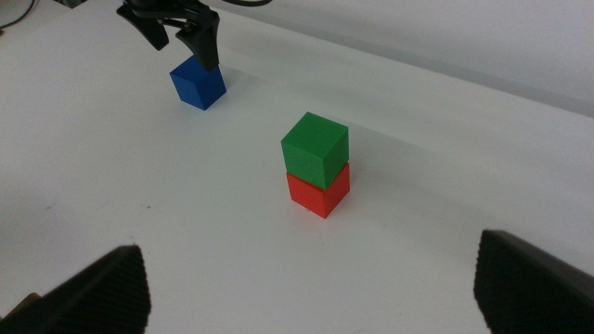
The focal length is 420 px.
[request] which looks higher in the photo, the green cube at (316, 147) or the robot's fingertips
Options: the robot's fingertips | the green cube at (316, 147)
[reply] the green cube at (316, 147)
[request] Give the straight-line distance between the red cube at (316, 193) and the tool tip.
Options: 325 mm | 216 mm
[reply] 325 mm
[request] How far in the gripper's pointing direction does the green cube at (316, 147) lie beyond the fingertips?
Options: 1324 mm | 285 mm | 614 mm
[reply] 285 mm
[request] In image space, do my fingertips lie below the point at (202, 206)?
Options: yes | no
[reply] yes
